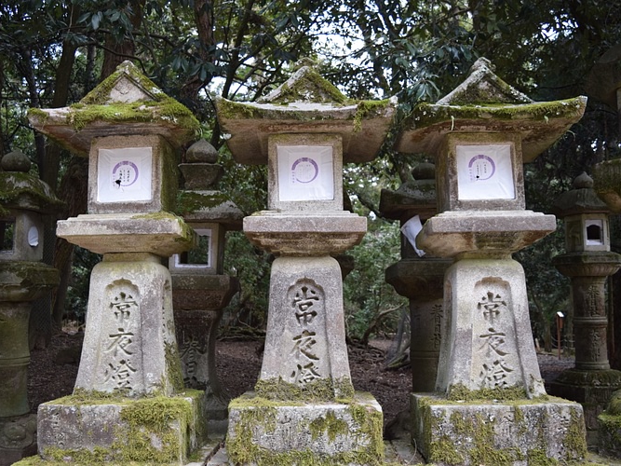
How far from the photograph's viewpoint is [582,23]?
730 cm

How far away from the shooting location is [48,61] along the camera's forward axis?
30.7 feet

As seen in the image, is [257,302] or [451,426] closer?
[451,426]

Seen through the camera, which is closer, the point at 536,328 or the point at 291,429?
the point at 291,429

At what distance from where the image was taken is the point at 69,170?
9.31 m

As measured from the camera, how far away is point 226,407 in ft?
20.4

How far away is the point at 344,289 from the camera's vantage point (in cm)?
1693

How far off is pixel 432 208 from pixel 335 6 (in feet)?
9.24

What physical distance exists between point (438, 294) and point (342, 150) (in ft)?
7.83

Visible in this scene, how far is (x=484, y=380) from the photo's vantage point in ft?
14.4

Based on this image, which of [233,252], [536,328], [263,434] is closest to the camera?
[263,434]

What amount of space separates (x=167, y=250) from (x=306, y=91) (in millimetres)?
1719

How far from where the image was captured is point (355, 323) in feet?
58.1

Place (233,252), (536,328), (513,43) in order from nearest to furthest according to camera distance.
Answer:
(513,43) → (233,252) → (536,328)

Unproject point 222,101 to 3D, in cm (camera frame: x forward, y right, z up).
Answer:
(439, -68, 101)

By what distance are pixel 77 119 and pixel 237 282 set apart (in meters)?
2.73

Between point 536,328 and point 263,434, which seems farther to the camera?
point 536,328

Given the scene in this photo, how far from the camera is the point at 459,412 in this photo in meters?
4.16

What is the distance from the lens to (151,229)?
4.32 metres

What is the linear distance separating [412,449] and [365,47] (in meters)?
4.44

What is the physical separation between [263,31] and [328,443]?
5.97m

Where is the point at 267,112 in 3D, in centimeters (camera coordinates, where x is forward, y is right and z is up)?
(444, -33, 94)

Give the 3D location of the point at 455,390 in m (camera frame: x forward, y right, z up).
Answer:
(4.34, 1.10, -1.19)
